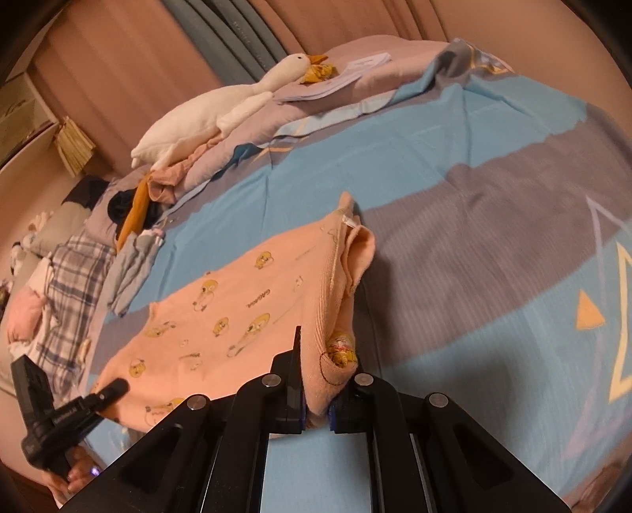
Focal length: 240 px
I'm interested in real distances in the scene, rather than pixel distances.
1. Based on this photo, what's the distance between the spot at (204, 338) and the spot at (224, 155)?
Looks like 53.9 cm.
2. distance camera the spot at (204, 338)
23.5 cm, roughly.
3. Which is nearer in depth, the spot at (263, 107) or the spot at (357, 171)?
The spot at (357, 171) is closer.
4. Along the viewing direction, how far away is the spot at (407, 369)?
It's 15.4 cm away.
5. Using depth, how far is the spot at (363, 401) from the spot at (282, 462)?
It comes to 13.5 cm.
